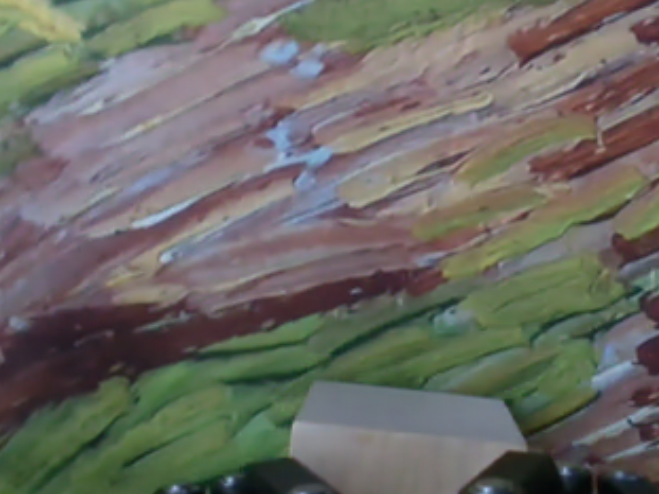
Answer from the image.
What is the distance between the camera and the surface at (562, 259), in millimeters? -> 296 millimeters.
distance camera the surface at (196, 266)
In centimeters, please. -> 30.6 centimeters.
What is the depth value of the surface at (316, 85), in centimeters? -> 30.3 centimeters.
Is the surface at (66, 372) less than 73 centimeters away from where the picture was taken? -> Yes.
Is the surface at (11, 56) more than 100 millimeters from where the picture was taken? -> Yes.
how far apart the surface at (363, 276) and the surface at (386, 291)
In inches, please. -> 0.3 inches.
